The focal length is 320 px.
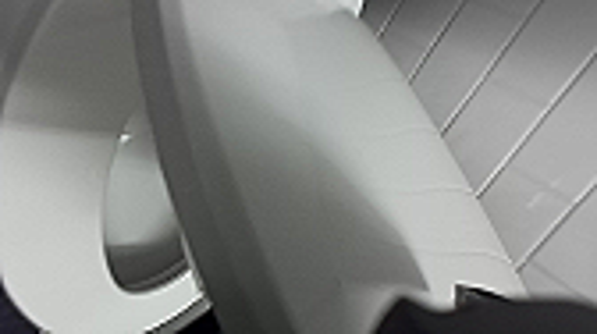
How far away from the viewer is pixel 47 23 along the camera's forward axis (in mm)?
188

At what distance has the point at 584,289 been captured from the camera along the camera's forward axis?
1.192 ft

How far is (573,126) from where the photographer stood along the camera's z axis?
374 millimetres

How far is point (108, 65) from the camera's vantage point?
213 mm

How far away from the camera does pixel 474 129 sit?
0.426 meters

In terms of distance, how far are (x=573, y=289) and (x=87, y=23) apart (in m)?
0.536

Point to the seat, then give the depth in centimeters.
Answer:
[55,222], 24.6 centimeters

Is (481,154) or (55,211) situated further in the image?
(481,154)

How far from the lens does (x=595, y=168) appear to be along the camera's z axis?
363mm

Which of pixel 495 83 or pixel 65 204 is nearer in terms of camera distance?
pixel 65 204

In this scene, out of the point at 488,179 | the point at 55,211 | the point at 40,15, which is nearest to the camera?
the point at 40,15

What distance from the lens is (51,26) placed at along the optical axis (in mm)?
191

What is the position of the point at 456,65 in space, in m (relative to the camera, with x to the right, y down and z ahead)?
(0.225, -0.153, 0.440)

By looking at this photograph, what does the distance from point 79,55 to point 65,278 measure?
192mm

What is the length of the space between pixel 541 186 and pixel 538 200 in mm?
18

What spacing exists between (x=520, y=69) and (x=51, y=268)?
21.64 inches

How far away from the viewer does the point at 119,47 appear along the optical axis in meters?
0.210

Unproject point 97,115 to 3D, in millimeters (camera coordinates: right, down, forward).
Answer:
(-139, -43, 225)
